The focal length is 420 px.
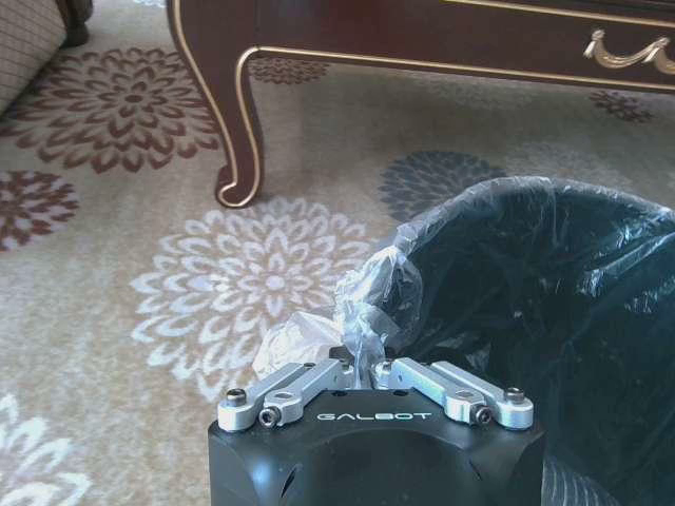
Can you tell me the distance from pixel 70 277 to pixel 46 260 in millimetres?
58

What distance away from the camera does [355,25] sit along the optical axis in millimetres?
583

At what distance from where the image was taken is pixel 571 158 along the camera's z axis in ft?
3.656

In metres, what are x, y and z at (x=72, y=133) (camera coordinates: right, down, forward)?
(-0.591, -0.278, 0.913)

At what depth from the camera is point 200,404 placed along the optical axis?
0.564 m

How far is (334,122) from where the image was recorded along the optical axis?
1.080 metres

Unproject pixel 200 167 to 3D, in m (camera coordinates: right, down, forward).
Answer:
(-0.298, -0.198, 0.895)

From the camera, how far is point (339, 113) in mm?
1115

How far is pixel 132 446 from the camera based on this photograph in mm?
518

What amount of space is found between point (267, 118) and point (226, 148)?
1.204ft

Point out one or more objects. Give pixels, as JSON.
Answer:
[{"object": "bin", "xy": [527, 317]}]

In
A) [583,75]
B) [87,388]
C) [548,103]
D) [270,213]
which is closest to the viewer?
[87,388]

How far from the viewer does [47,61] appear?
1012 mm

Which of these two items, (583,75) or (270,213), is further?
(270,213)

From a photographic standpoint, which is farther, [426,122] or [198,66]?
[426,122]

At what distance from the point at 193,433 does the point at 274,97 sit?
0.889 meters

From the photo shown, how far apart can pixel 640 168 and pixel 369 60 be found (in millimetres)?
935

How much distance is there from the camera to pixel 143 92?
1060mm
